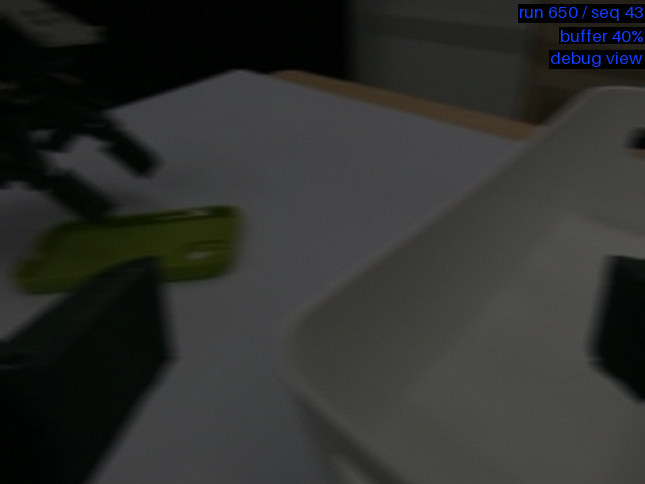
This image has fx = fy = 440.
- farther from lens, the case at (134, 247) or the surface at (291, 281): case at (134, 247)
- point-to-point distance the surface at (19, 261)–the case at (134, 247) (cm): 8.7
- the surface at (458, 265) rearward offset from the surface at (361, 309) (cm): 4.7
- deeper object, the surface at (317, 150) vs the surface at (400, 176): surface at (317, 150)
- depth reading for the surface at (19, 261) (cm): 33.9
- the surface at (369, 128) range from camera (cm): 48.4
